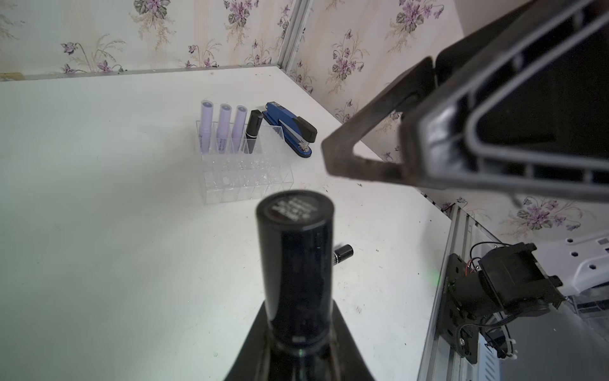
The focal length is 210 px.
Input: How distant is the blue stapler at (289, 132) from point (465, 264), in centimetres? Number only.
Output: 48.6
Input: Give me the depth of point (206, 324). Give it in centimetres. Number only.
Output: 24.2
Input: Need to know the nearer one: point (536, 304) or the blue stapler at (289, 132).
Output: point (536, 304)
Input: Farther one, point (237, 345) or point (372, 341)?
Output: point (372, 341)
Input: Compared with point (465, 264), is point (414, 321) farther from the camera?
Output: no
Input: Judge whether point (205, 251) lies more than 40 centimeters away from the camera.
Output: no
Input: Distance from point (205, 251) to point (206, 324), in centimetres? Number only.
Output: 8.3
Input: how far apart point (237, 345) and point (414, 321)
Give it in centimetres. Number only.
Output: 28.4
